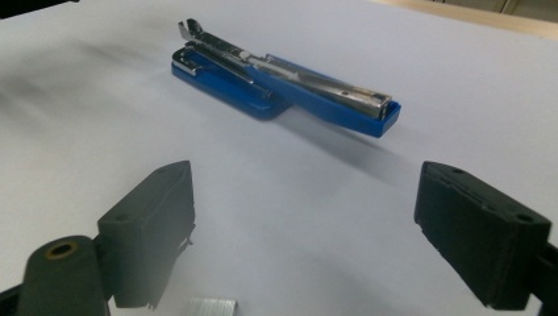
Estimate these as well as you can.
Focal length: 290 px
between pixel (290, 90) and pixel (146, 77) which is further from camera -> Pixel (146, 77).
between pixel (240, 240) and pixel (513, 212) which is further from camera -> Pixel (240, 240).
between pixel (211, 38) and pixel (36, 65) which is further from camera -> Pixel (36, 65).
Depth estimate for pixel (292, 15), please. I need it in cm. Roughly is fine. -> ~35 cm.
Please estimate how far pixel (211, 38) lies from pixel (513, 212). I need it in cm. Roughly is fine. -> ~25 cm.
Next, the distance between pixel (240, 240) and pixel (146, 77). I need it in cm. Roughly is fine. -> ~21 cm.
